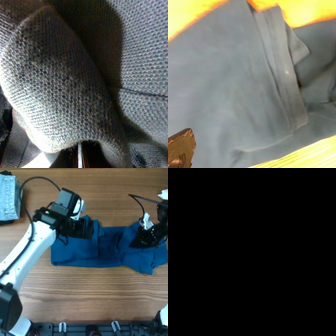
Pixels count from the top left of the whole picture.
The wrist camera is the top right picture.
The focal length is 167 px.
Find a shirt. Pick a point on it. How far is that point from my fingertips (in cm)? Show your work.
Where the fingertips would meet: pixel (274, 137), depth: about 9.5 cm
Shirt: pixel (240, 93), depth: about 23.6 cm
Forward = object depth - fingertip depth = 23.6 - 9.5 = 14.1 cm
Right of the fingertips: about -4.9 cm
Down from the fingertips: about -1.1 cm
Straight-line distance = sqrt(forward^2 + right^2 + down^2) = sqrt(14.1^2 + (-4.9)^2 + (-1.1)^2) = 15.0 cm
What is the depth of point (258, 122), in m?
0.243
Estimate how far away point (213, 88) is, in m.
0.226
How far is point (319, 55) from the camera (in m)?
0.269
